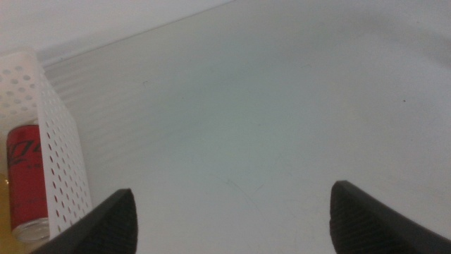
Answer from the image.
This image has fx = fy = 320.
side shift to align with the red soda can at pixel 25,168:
left: 0.245 metres
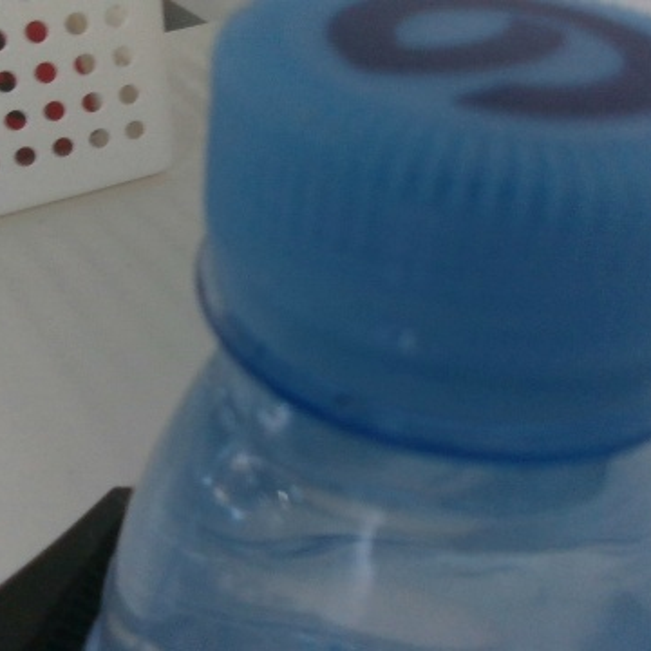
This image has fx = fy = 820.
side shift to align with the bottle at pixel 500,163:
right: 0.068 metres
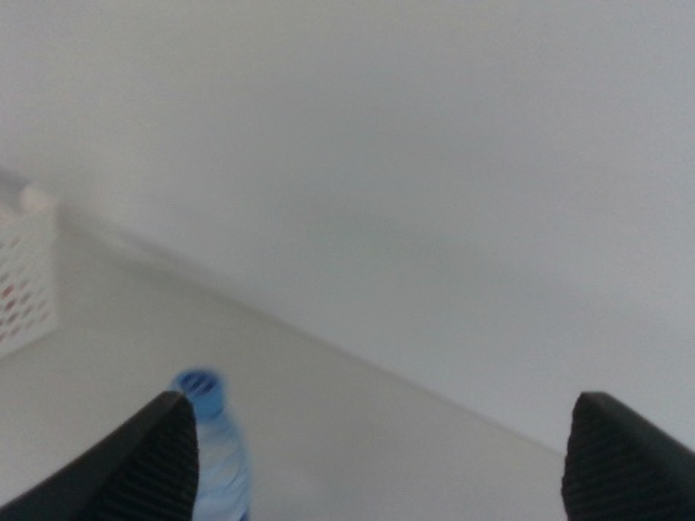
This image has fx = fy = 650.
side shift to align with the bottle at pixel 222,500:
left: 0.083 metres
